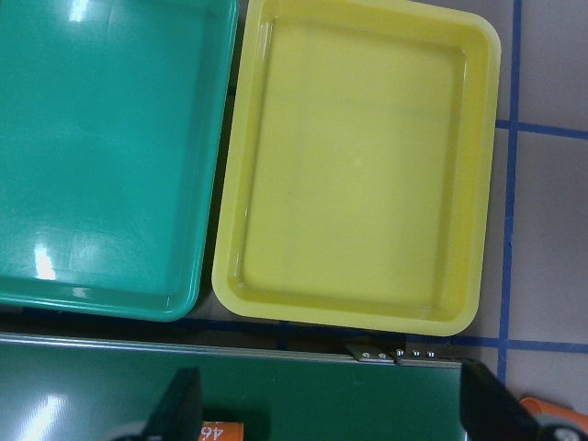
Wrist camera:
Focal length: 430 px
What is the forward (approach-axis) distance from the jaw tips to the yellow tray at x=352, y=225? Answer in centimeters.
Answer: About 28.7 cm
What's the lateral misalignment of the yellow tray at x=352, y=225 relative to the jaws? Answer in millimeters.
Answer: Right: 46 mm
